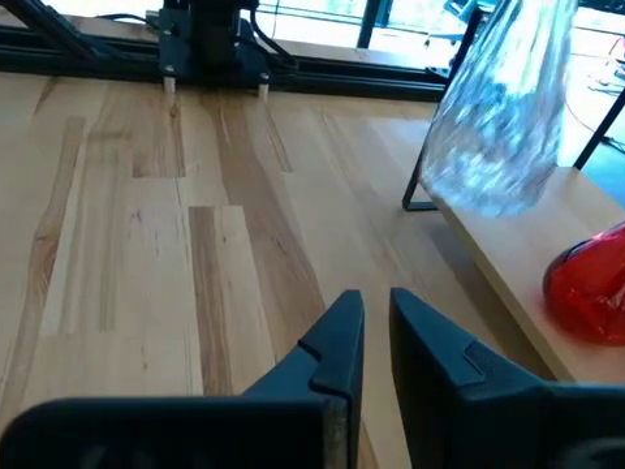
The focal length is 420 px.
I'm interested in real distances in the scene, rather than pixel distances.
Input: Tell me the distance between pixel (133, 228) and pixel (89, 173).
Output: Approx. 7.7cm
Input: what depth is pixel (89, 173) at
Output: Approx. 36.1cm
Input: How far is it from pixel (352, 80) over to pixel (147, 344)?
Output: Approx. 44.7cm
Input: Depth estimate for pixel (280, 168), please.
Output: Approx. 41.9cm
